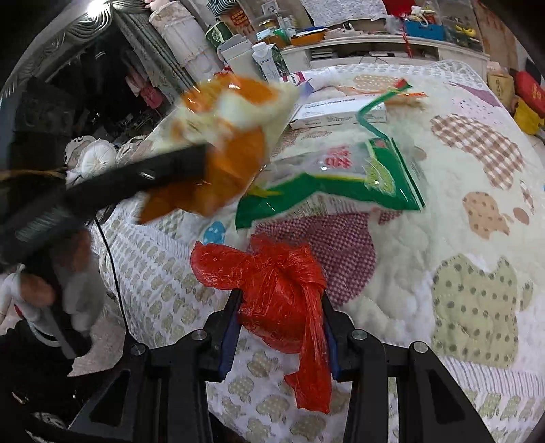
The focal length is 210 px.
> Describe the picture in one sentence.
A wide-angle view shows a black gripper over a cluttered, cloth-covered table, with a tied red plastic bag between its jaws, a green and white packet behind it, and a blurry orange and white packet at the left.
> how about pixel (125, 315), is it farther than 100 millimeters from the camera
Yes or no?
Yes.
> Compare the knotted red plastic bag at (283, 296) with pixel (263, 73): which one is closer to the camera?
The knotted red plastic bag at (283, 296).
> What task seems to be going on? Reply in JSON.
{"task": "picking up or placing a tied red plastic bag on a table"}
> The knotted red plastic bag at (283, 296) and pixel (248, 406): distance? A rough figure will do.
Approximately 83 millimeters.
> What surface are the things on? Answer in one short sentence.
They are on a table covered with a pale, patterned tablecloth.
